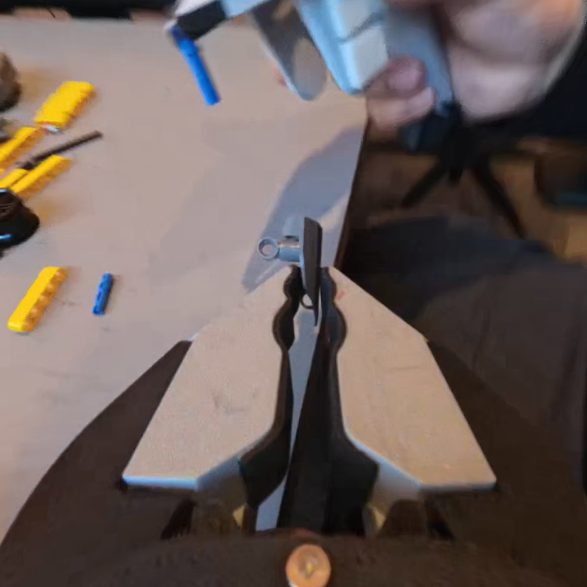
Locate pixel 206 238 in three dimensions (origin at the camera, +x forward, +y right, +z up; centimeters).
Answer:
(22.8, -5.1, 3.1)

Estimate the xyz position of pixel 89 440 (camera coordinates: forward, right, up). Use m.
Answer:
(0.072, -0.038, -0.028)

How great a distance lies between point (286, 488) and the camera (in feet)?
0.483

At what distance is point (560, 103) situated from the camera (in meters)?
0.211

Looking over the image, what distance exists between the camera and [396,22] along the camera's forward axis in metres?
0.166

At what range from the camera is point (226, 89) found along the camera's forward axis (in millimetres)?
326

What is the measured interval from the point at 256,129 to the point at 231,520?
281 millimetres

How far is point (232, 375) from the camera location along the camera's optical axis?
0.085 m

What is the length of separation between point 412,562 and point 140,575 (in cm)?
3.6

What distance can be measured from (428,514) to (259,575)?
0.093 ft

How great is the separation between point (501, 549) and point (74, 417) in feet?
0.577

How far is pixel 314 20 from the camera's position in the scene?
0.136 metres

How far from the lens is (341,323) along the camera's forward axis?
0.332 feet

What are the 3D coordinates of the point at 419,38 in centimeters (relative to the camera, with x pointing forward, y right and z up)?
(17.5, 5.8, 11.6)

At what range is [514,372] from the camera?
9.40 inches

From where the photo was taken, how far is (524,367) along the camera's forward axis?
0.239 meters
